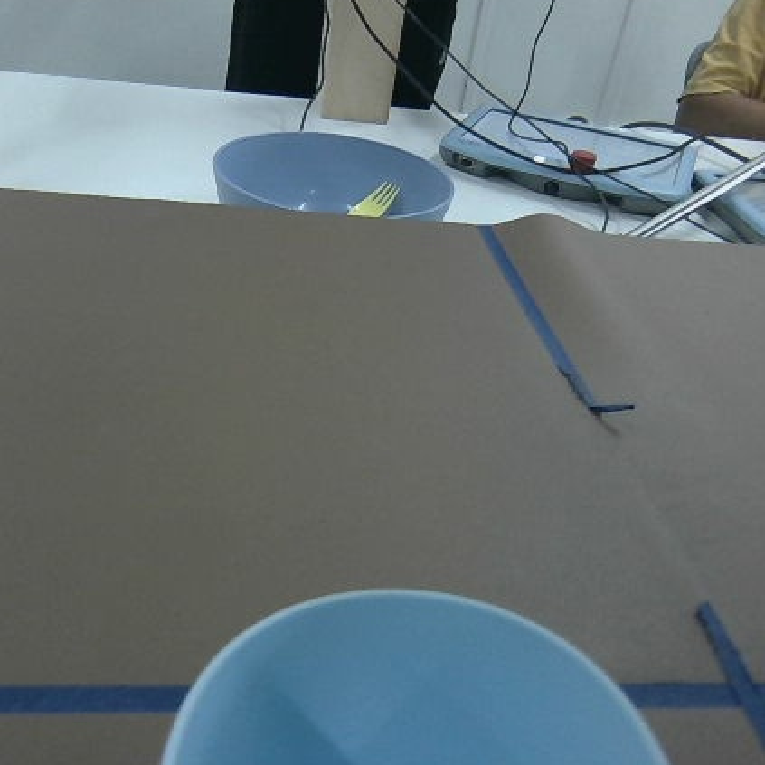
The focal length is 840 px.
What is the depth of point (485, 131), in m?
1.047
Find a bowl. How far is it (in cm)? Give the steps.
Position in the image: (322, 172)
Endpoints: (213, 164), (451, 182)
Apparent size = √((451 − 213)² + (182 − 164)²) = 239 px
Actual size ≈ 19.6 cm
Distance from the camera = focal length × actual size ÷ apparent size = 840 × 19.6 ÷ 239 = 68.9 cm
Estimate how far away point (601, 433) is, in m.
0.408
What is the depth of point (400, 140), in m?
1.075
